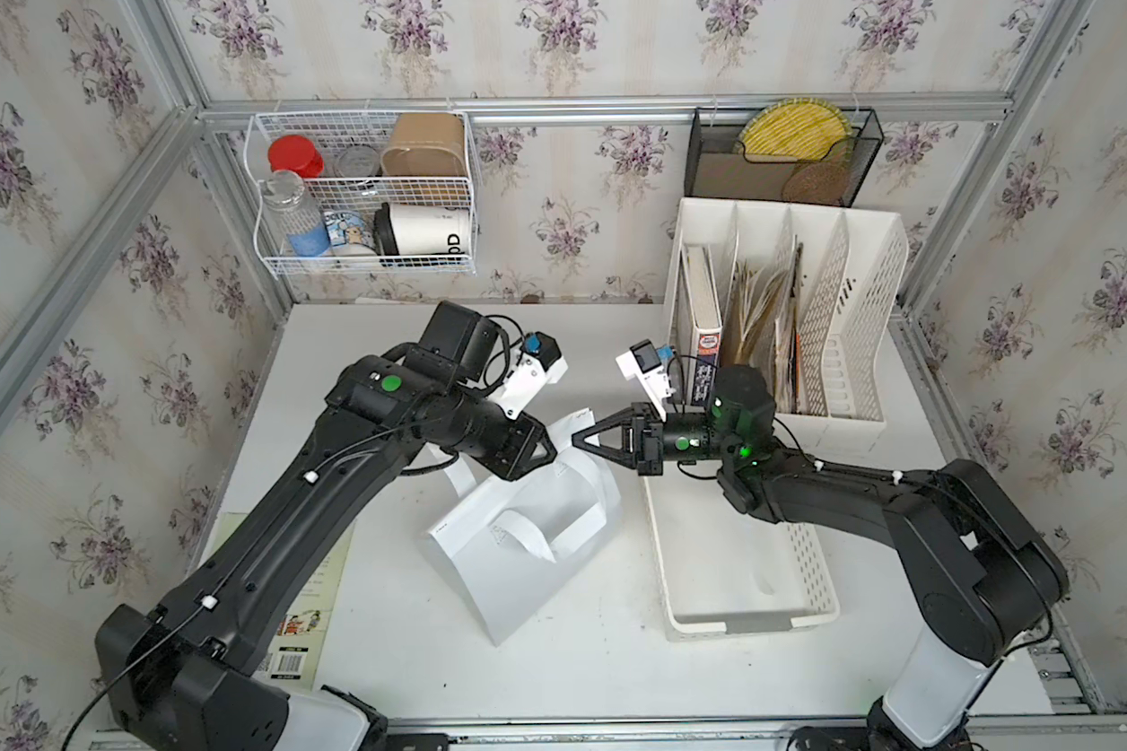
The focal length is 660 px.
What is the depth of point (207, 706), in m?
0.376
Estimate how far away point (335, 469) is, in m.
0.469
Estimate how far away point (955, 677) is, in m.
0.545
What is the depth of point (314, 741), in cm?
56.5
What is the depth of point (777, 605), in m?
0.874
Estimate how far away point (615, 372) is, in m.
0.742
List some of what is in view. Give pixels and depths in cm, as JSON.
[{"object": "brown cardboard box", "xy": [425, 144], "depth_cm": 88.9}, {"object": "red lidded jar", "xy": [287, 153], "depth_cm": 92.8}, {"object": "white black paper cup", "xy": [418, 229], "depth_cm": 94.1}, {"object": "clear plastic water bottle", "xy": [298, 223], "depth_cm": 92.7}, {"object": "purple white spine book", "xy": [701, 283], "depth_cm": 90.8}]
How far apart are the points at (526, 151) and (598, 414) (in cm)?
49.8
